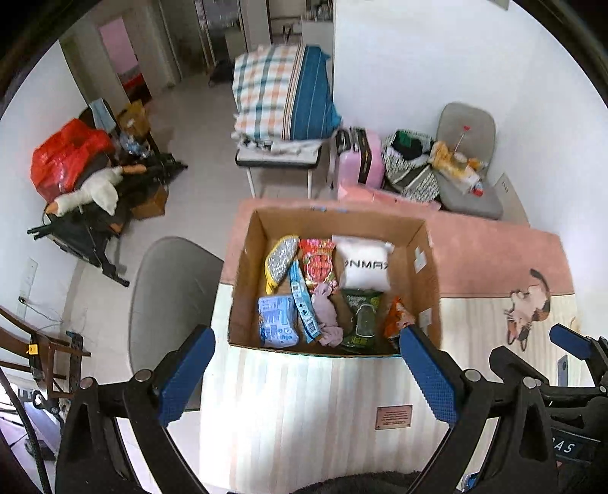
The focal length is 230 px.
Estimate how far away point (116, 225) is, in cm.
130.5
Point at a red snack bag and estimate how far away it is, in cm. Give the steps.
Location: (318, 266)
Opposite edges: (302, 265), (332, 264)
Size in pixels = √((332 - 302)² + (265 - 264)²) = 30 px
Real size ≈ 6.0 cm
Distance from the camera = focal length × real size / size in pixels = 230 × 6.0 / 30 = 46.0 cm
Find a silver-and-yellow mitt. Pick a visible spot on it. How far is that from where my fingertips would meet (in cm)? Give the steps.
Where the fingertips would meet: at (305, 319), depth ≈ 13.1 cm
Silver-and-yellow mitt: at (280, 257), depth ≈ 45.9 cm
Ahead = object depth - fingertip depth = 45.9 - 13.1 = 32.8 cm
Right of the fingertips ≈ -4.9 cm
Down from the fingertips ≈ -3.8 cm
Distance = √(ahead² + right² + down²) = √(32.8² + (-4.9)² + (-3.8)²) = 33.4 cm
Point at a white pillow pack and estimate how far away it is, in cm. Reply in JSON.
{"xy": [366, 266], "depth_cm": 42.3}
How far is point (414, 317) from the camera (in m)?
0.396
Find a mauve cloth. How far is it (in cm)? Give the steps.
Location: (326, 319)
Opposite edges: (321, 282), (332, 347)
Size in pixels = √((332 - 321)² + (347 - 282)²) = 66 px
Real size ≈ 11.8 cm
Distance from the camera = focal length × real size / size in pixels = 230 × 11.8 / 66 = 41.1 cm
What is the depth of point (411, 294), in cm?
45.2
